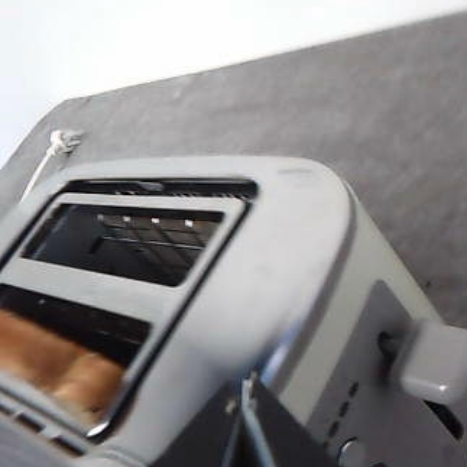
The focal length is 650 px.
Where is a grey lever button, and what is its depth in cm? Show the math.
Location: (437, 357)
Endpoints: (428, 399), (452, 325)
Span in pixels = sqrt((452 - 428)**2 + (399 - 325)**2) = 78 px
Actual span ~ 2.7 cm
Depth = focal length * actual span / span in pixels = 650 * 2.7 / 78 = 22.5 cm
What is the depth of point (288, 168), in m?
0.251
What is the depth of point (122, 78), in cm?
89.3
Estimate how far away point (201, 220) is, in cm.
26.8
